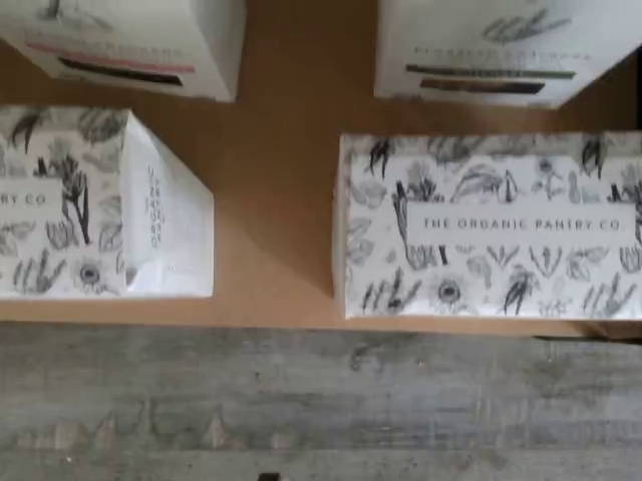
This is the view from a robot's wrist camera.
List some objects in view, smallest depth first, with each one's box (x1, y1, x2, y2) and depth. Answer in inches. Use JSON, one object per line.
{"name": "white patterned box", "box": [0, 107, 214, 299], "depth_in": 8.0}
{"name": "white patterned box", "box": [333, 132, 642, 320], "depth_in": 8.1}
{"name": "white patterned box", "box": [0, 0, 246, 101], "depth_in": 12.1}
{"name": "white patterned box", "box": [375, 0, 642, 108], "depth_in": 12.2}

